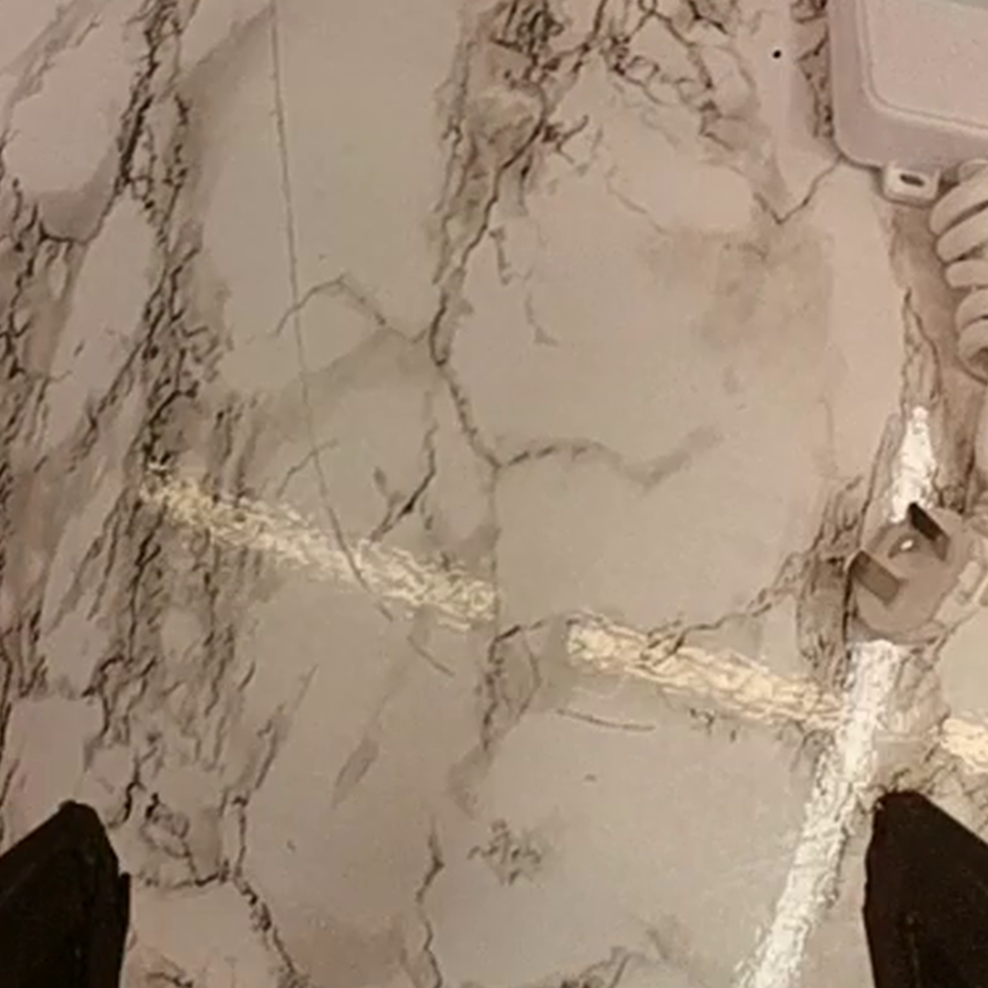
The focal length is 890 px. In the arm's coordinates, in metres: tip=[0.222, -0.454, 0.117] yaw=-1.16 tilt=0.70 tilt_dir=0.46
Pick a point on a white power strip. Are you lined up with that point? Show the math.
White power strip: at (960, 54)
Spot straight below the gripper: (515, 750)
Gap right in the picture ≈ 0.125 m
Gap up in the picture ≈ 0.168 m
Picture right, in the arm's axes = (cos(yaw), sin(yaw)) = (cos(-1.16), sin(-1.16)) = (0.399, -0.917)
Picture up, in the arm's axes = (-sin(yaw), cos(yaw)) = (0.917, 0.399)
Move = gap right × picture right + gap up × picture up = 0.125 × (0.399, -0.917) + 0.168 × (0.917, 0.399) = (0.204, -0.048) m
New position = tip + move = (0.222, -0.454) + (0.204, -0.048) = (0.426, -0.502) m
Length of the move = √(0.204² + (-0.048)²) = 0.210 m
Lined up (within 0.02 m)? 0.210 ≥ 0.02, so no
